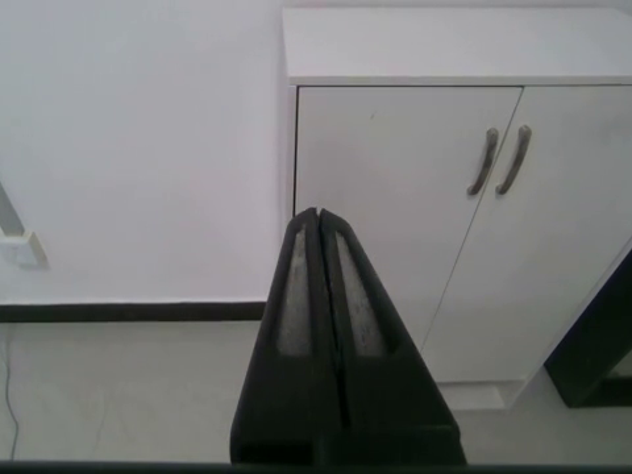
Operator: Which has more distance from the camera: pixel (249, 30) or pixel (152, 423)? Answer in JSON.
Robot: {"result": "pixel (152, 423)"}
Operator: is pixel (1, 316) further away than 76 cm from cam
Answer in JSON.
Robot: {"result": true}
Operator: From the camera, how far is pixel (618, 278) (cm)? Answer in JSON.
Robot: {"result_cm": 82.2}
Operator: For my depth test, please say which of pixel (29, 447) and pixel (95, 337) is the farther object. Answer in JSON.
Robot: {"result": "pixel (95, 337)"}
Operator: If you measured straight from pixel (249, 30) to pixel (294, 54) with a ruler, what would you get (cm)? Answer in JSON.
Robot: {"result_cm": 22.7}
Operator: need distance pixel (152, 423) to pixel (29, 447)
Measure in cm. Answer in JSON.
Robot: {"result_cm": 24.5}
